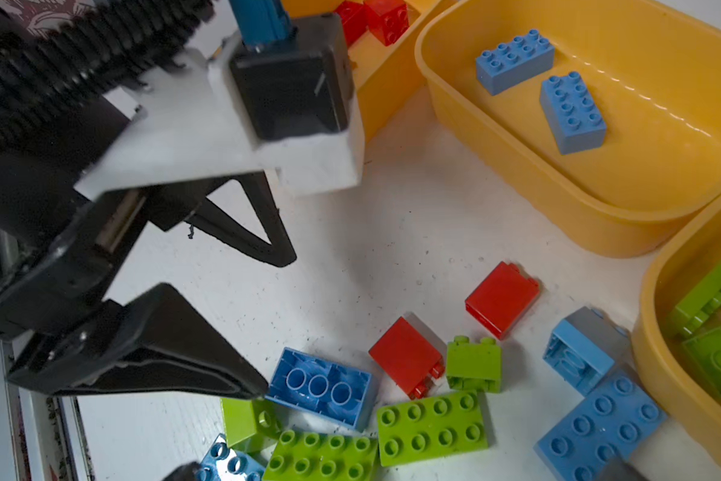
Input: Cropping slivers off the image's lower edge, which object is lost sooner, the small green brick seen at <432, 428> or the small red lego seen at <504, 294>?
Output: the small green brick
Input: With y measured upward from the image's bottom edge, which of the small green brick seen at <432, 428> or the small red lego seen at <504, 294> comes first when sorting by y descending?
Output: the small red lego
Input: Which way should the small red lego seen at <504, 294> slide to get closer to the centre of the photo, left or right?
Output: left
